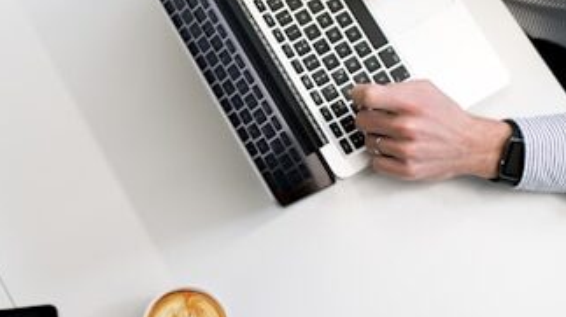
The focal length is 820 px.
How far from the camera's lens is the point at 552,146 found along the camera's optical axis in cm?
86

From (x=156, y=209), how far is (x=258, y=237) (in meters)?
0.11

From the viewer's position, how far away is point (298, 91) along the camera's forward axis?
0.85 m

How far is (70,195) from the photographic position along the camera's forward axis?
0.85 meters

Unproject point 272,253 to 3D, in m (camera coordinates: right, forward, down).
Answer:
(-0.01, 0.86, 0.10)

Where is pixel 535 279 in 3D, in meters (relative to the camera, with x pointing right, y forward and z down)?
(0.26, 0.89, 0.12)

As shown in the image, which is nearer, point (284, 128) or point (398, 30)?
point (284, 128)

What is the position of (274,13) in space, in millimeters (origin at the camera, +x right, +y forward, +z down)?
(-9, 862, -153)

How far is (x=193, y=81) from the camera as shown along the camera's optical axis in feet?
2.89

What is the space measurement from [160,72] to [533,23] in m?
0.51

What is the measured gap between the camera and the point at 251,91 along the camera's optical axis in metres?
0.78

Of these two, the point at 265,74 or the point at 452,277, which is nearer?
the point at 265,74

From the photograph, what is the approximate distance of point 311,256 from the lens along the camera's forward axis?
34.1 inches

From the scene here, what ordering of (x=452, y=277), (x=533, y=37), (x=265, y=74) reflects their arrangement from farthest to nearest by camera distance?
(x=533, y=37), (x=452, y=277), (x=265, y=74)

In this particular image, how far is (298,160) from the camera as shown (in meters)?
0.77

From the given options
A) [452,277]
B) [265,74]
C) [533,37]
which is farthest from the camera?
[533,37]

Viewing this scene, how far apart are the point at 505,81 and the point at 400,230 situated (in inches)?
7.7

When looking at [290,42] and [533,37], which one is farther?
[533,37]

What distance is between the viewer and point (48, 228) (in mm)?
839

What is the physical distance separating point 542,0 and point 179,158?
0.52 metres

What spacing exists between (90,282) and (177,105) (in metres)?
0.21

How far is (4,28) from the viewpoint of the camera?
867 millimetres

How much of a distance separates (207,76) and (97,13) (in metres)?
0.17
